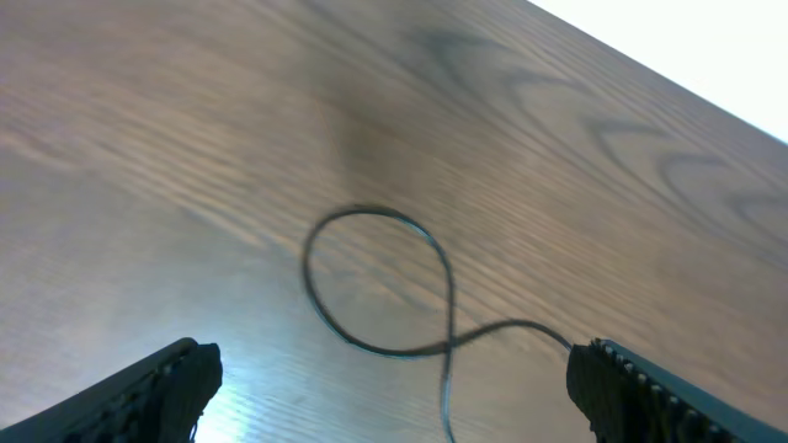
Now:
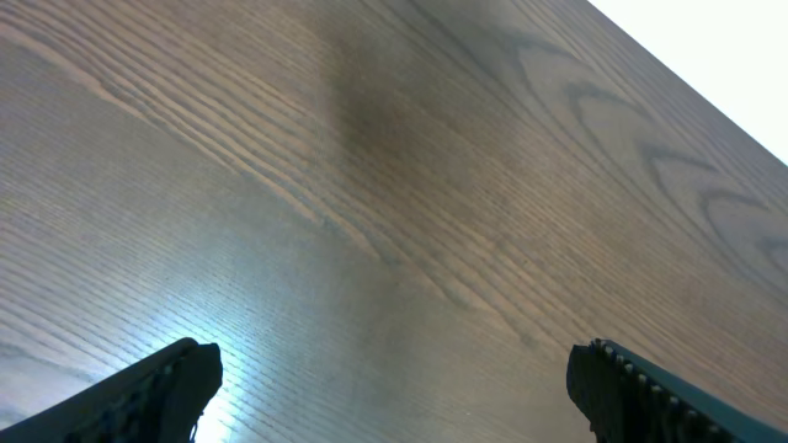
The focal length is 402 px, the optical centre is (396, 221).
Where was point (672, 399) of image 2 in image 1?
on the gripper
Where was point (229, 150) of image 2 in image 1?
[166, 190]
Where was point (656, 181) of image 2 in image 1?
[608, 154]
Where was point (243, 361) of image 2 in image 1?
hidden
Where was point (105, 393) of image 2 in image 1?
on the gripper
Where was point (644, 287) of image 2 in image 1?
[613, 263]
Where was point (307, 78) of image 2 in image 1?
[234, 108]
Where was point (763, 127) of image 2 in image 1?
[708, 84]
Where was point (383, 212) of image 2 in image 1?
[328, 227]
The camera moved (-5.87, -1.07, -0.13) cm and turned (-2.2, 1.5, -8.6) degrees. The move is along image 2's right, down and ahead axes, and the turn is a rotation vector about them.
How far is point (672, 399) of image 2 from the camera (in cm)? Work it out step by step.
Match in image 1: it moves with the camera, so can't triangulate
Estimated depth ≈ 6.6 cm
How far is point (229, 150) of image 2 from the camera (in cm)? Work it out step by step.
Match in image 1: (166, 190)
Lens distortion: small
Corrected for the turn = (166, 190) rotated by (2.2, -1.5, 8.6) degrees = (159, 138)
Parallax in x = 159 - 229 = -70 px
Pixels from centre = 159 - 396 = -237 px
Depth = (focal length · move right - pixels from centre · move ahead) / parallax = (402 · (-5.87) - (-237) · (-0.13)) / (-70) = (-2359.74 - 30.81) / (-70) = -2390.55 / (-70) = 34.2 cm
